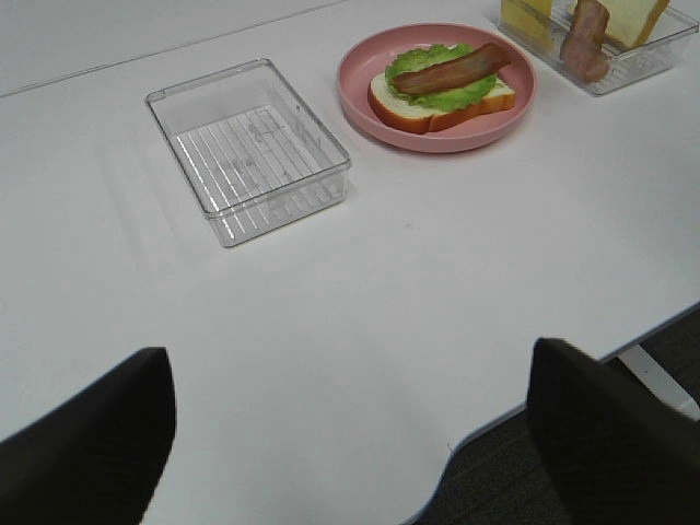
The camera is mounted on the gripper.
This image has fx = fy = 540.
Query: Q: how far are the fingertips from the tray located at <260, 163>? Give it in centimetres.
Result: 43.7 cm
